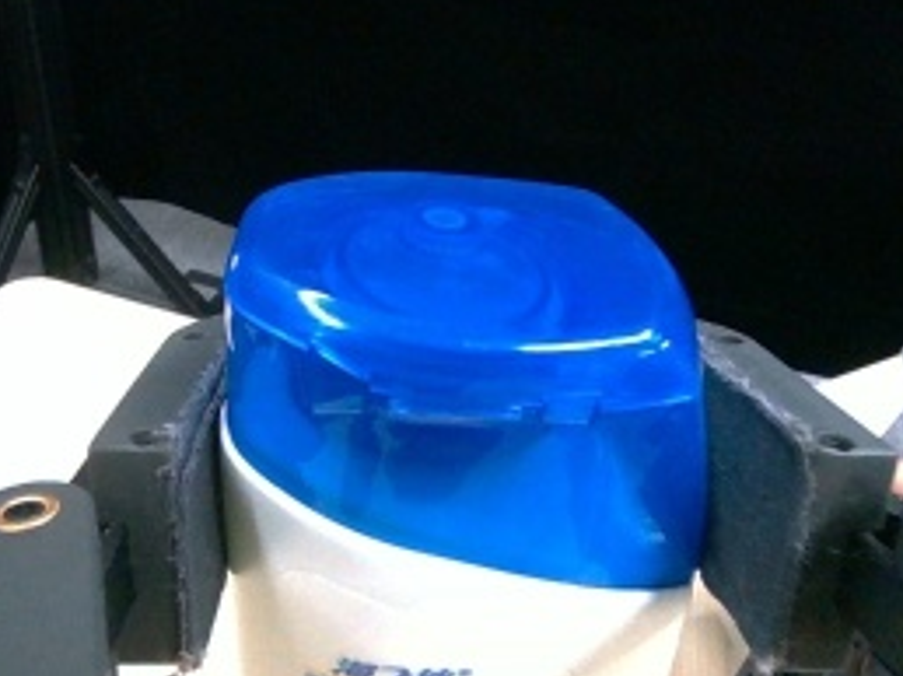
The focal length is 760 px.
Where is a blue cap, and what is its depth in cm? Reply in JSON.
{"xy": [470, 408], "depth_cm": 7.0}
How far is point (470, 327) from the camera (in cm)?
7.1
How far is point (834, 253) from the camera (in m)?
1.000
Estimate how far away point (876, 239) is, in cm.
96.9
